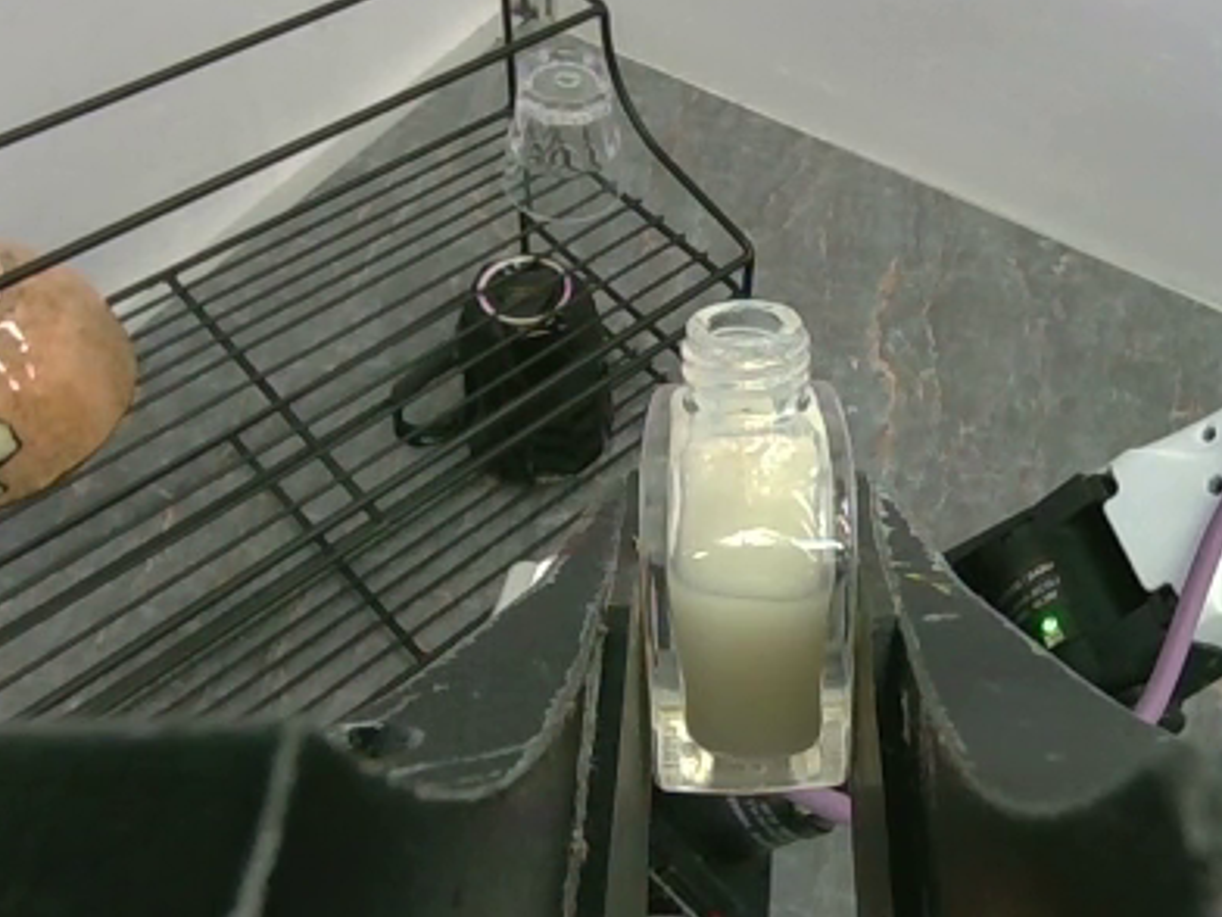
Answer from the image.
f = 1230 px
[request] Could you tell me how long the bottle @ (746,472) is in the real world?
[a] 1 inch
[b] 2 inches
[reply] [b]
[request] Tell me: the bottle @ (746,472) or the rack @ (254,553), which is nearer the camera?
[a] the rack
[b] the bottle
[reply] [b]
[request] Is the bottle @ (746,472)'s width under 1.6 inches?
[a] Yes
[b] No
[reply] [a]
